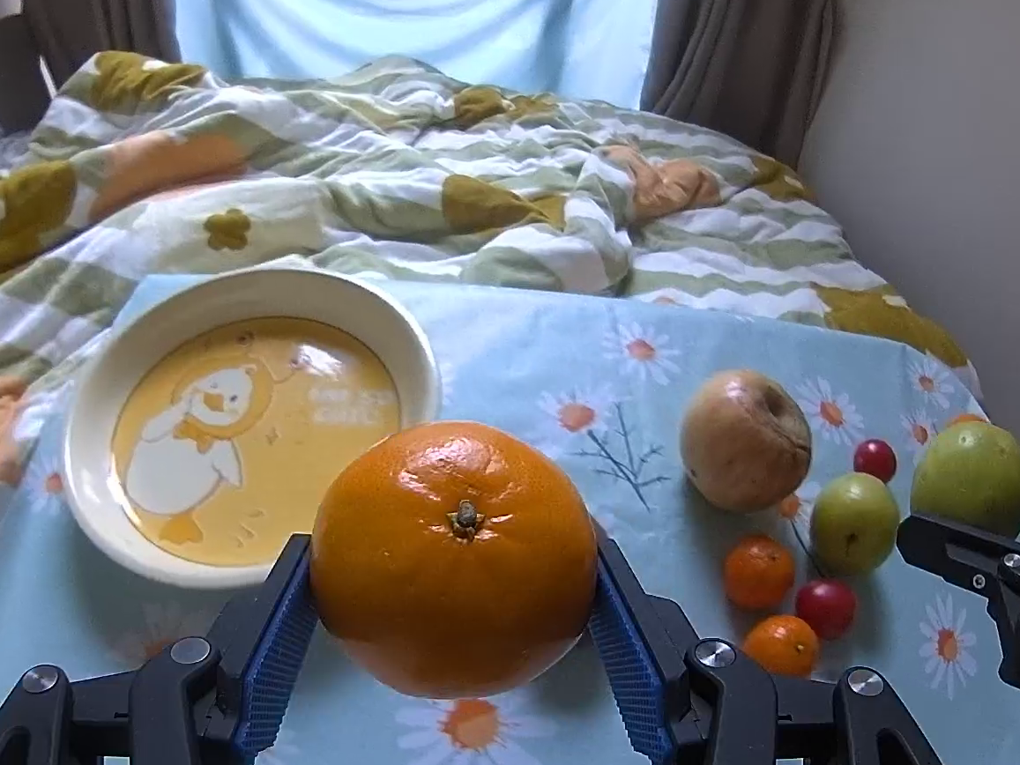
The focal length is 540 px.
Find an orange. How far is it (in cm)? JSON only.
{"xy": [450, 543], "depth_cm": 8.8}
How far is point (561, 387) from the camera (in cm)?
30.6
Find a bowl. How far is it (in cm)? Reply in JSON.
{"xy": [191, 427], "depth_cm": 26.6}
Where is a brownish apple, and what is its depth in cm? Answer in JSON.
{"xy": [745, 435], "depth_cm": 21.9}
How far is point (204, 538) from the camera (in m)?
0.227
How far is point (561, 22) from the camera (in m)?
1.161
